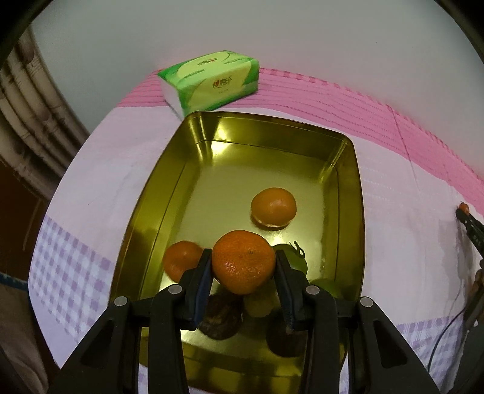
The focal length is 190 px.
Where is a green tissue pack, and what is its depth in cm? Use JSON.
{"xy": [205, 82], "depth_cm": 20.2}
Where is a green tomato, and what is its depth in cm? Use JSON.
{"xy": [295, 255], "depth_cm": 13.1}
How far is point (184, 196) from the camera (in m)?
0.186
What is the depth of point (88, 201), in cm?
18.9
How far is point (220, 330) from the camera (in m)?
0.114
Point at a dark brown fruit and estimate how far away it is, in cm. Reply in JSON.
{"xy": [220, 323], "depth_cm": 11.5}
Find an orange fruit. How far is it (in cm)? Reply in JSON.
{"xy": [242, 257], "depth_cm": 9.7}
